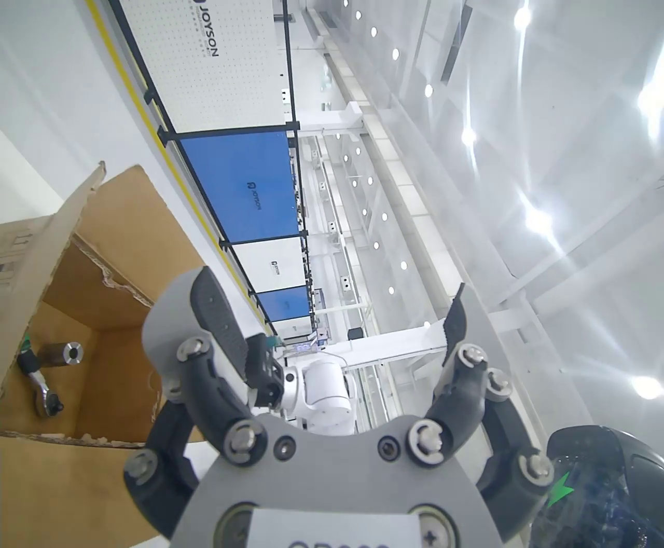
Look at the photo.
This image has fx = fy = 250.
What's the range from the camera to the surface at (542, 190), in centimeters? Roughly 422.6 cm.
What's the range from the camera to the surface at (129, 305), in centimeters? Roughly 44.8 cm.
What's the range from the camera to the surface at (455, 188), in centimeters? Roughly 607.2 cm.
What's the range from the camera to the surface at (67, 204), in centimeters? Roughly 23.4 cm.
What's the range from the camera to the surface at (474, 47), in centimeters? Roughly 468.1 cm.
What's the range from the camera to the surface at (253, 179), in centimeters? Roughly 253.9 cm.
